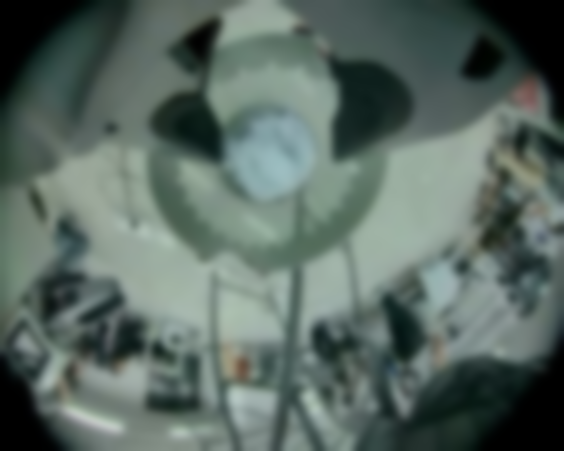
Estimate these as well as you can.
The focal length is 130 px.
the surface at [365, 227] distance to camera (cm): 67.0
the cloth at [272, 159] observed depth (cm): 34.7
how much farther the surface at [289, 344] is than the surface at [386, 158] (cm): 4.6
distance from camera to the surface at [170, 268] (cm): 66.9
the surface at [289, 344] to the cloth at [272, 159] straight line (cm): 42.9
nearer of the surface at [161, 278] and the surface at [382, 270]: surface at [161, 278]
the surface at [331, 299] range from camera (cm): 129.7
